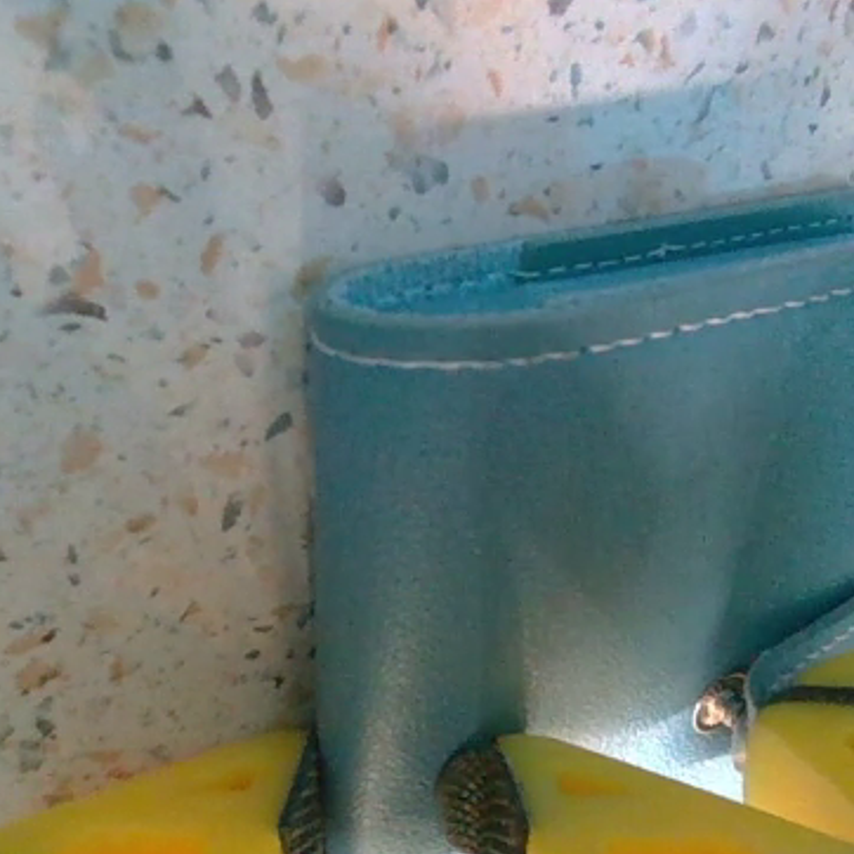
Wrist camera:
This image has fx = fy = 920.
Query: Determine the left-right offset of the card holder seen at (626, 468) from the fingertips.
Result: 18 millimetres to the right.
